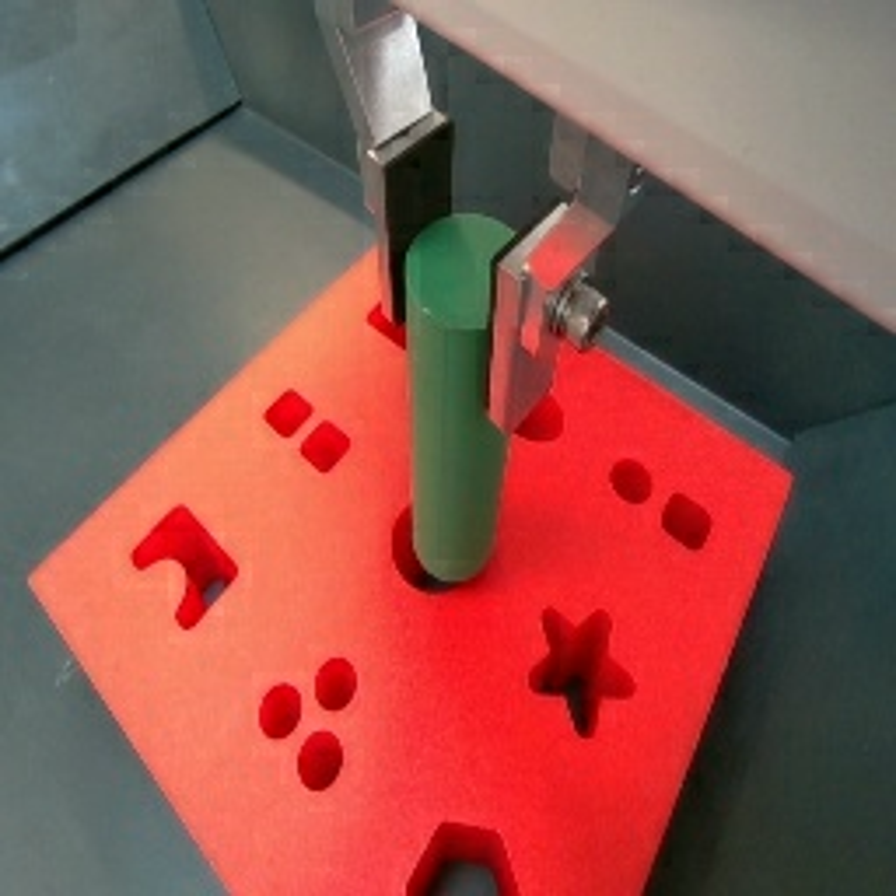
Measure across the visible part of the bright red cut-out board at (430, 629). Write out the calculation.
Actual size: about 24.2 cm
Endpoints: (113, 494), (696, 742)
Size in the image = sqrt((696 - 113)^2 + (742 - 494)^2) = 634 px
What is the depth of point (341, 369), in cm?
26.9
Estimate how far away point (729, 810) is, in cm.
19.1
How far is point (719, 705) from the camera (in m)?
0.222
